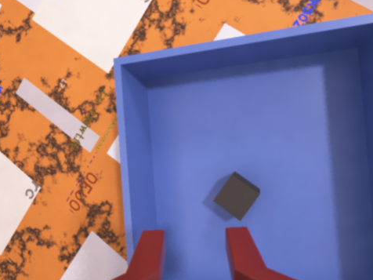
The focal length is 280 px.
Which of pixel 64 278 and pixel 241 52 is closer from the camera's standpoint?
pixel 241 52

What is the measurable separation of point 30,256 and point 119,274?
113 millimetres

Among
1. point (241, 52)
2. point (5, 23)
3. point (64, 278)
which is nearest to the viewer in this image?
point (241, 52)

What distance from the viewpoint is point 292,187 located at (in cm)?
24.2

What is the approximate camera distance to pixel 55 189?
1.026 feet

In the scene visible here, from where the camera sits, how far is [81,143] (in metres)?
0.304

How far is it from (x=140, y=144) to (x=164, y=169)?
0.125 ft

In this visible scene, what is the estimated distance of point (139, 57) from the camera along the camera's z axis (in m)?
0.226

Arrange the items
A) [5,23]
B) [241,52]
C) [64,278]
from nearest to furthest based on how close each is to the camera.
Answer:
[241,52] < [64,278] < [5,23]

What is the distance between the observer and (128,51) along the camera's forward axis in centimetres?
29.0

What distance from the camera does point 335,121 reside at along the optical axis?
9.18 inches

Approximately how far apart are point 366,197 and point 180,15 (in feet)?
0.772

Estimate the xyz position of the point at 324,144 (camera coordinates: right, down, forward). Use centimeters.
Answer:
(11.8, 0.4, 23.5)

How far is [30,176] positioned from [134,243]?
0.561 ft

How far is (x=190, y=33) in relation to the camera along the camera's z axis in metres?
0.272

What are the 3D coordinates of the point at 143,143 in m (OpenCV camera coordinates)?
(-0.041, 0.004, 0.260)

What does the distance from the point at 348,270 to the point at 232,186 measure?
120mm

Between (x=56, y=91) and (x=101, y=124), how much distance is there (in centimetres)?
6.8

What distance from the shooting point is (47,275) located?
315 millimetres

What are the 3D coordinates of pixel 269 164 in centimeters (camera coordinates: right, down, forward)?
(7.4, 2.2, 24.7)

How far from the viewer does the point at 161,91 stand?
27.6cm
